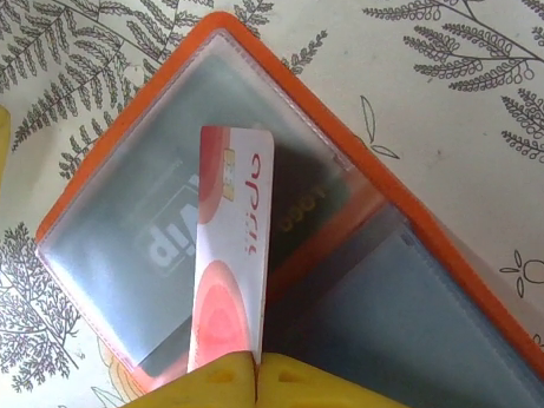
The camera sees the holder near column 224, row 31 at a depth of 5 inches.
The dark card near column 323, row 203 lies at a distance from the spot at column 136, row 76 of about 3 inches.
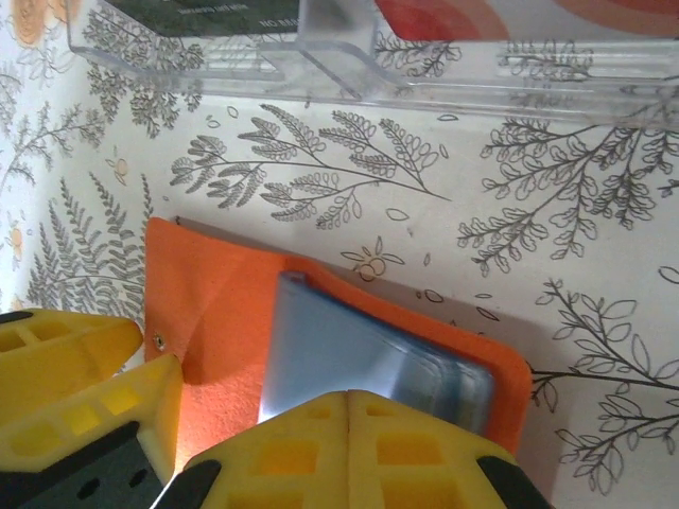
The camera sees the open orange card holder near column 223, row 308 at a depth of 6 inches.
The spot at column 71, row 72 lies at a distance from the open orange card holder near column 223, row 308 of about 6 inches.
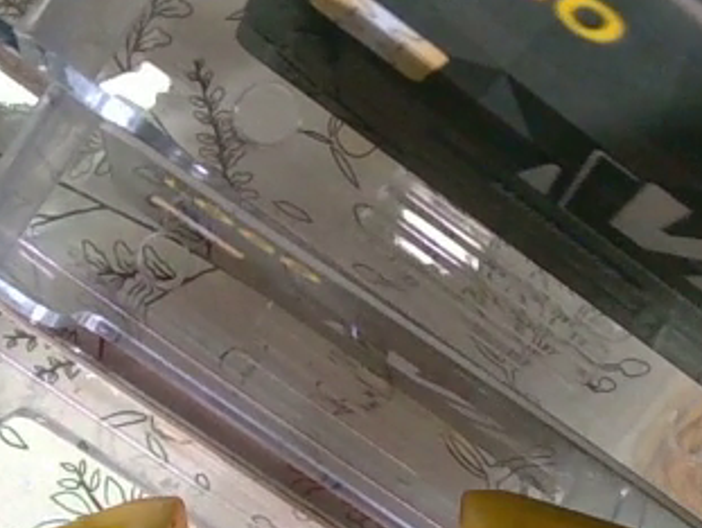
The camera sees the spot at column 459, row 375 at a depth of 6 inches.
The spot at column 107, row 285 lies at a distance from the spot at column 402, row 298 of about 2 inches.
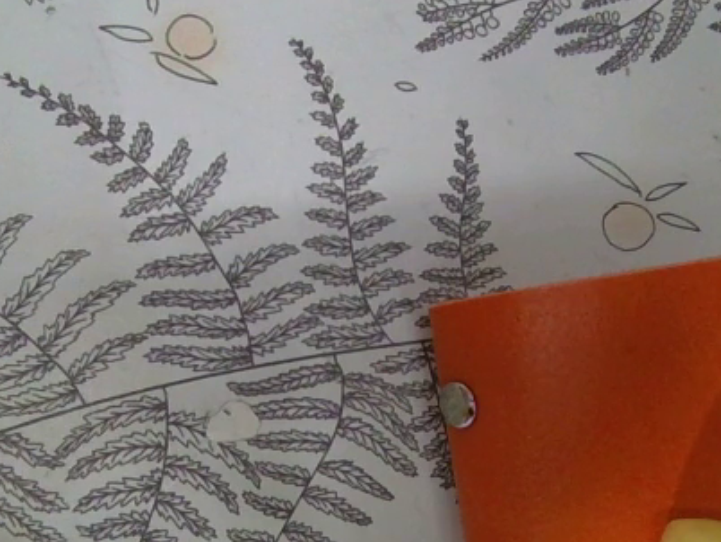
The camera sees the card holder near column 646, row 433 at a depth of 4 inches.
The spot at column 590, row 173 lies at a distance from the spot at column 608, row 519 of about 2 inches.
